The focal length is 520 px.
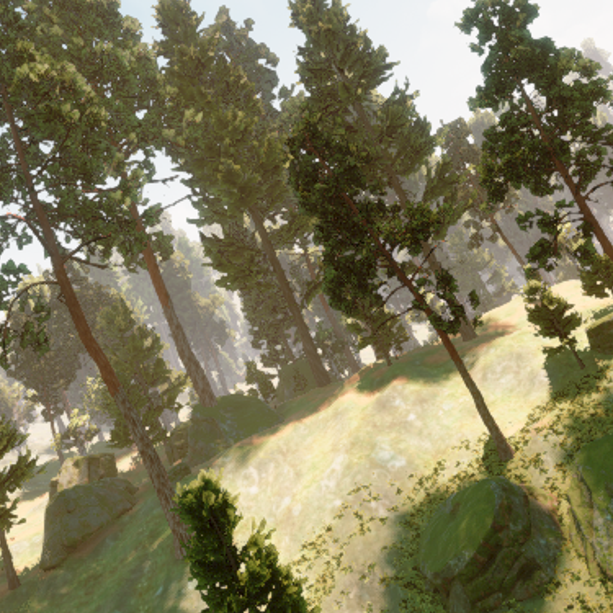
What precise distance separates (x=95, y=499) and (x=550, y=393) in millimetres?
36296

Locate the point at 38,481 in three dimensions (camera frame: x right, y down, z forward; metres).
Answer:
(-38.19, 24.25, 74.69)

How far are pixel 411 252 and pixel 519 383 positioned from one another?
1514 cm

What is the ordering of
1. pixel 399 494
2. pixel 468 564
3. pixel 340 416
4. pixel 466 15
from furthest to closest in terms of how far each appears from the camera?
pixel 340 416, pixel 399 494, pixel 466 15, pixel 468 564

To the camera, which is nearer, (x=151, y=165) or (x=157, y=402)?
(x=151, y=165)

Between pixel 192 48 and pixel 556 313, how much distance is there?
44112 mm

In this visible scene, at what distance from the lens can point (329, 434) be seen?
4534cm

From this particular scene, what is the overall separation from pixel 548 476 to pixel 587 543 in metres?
5.01

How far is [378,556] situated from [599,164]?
25.4 meters

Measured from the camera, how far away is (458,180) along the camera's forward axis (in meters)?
49.9

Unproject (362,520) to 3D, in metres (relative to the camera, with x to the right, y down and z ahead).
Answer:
(3.15, 13.02, 36.31)

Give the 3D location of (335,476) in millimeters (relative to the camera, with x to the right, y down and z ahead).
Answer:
(1757, 11674, 40403)

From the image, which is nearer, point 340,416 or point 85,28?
point 340,416

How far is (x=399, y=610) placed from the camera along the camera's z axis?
31.2 meters

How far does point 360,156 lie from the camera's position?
32.9 meters

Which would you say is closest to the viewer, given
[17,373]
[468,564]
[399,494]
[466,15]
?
[468,564]

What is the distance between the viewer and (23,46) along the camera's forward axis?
35.8 m

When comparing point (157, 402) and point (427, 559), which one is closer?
point (427, 559)

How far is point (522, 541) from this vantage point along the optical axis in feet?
92.6

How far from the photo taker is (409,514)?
118 feet

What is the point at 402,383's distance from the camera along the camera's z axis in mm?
45589

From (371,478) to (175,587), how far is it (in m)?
14.8

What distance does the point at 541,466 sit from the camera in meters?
32.6
